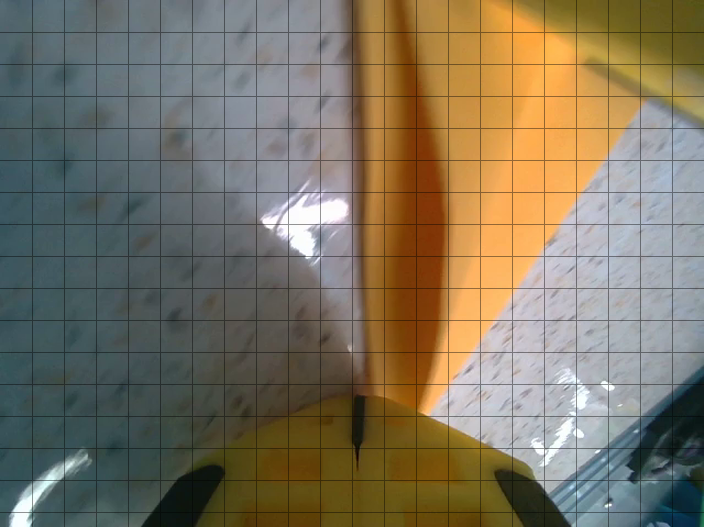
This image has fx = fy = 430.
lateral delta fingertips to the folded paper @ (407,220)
right 0.8 cm
